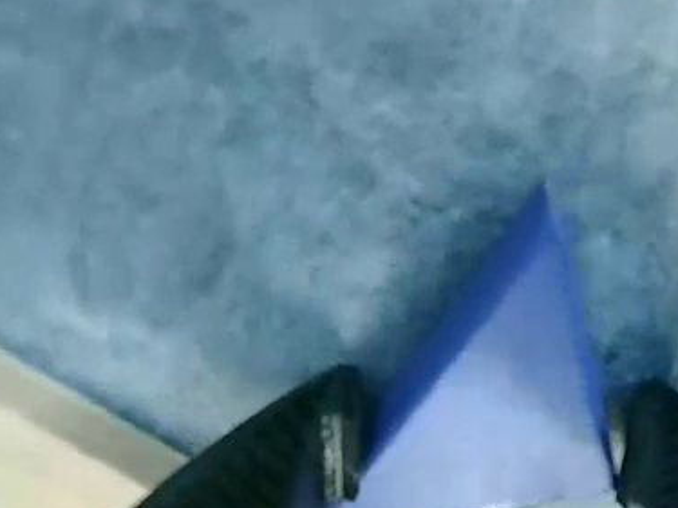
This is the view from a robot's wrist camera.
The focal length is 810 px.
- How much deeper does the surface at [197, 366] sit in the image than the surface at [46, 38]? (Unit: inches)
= 0.9
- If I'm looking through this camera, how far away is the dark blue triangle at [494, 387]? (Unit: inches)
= 4.1
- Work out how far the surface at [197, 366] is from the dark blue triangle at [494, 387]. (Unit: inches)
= 1.7
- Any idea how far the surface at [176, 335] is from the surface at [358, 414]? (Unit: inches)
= 1.1
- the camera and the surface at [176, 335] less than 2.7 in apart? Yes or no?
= no
